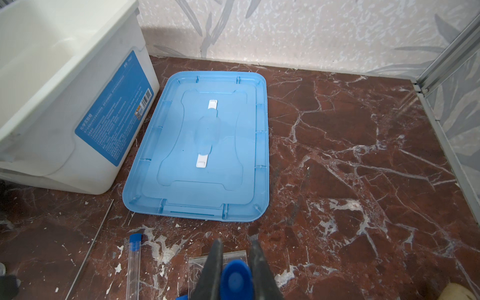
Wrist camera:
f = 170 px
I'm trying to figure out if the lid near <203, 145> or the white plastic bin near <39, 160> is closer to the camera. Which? white plastic bin
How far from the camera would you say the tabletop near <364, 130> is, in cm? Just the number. 34.7
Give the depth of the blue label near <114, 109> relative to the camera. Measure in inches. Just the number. 11.4
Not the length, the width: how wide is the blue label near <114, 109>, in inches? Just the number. 3.7
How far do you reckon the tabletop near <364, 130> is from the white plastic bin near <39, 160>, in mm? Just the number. 515
